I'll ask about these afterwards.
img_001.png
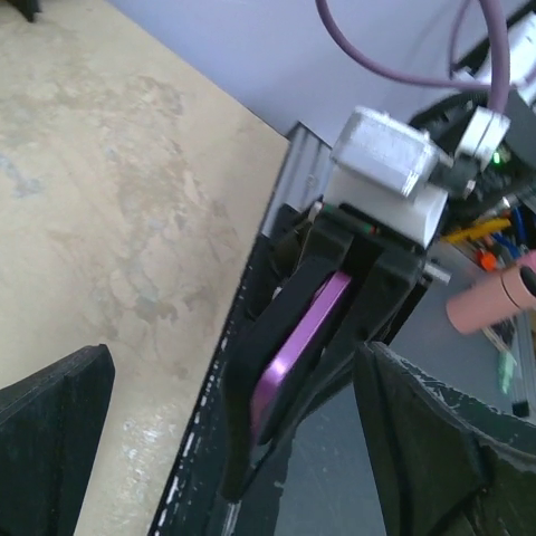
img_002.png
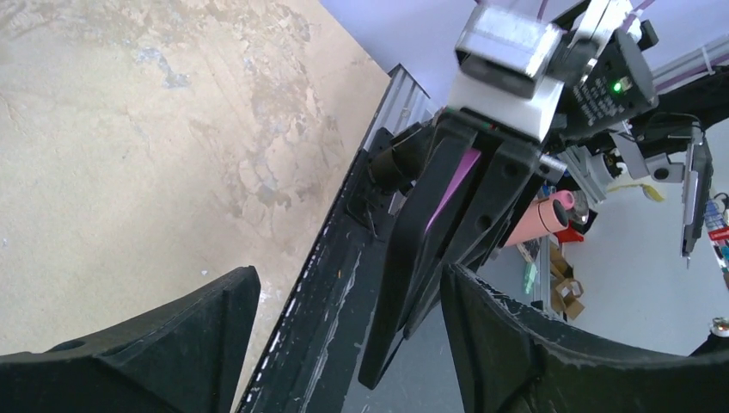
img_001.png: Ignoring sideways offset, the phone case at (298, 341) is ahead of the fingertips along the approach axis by 0.016 metres.
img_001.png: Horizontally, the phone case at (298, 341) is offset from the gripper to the right.
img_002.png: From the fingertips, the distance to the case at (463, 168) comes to 0.091 metres.
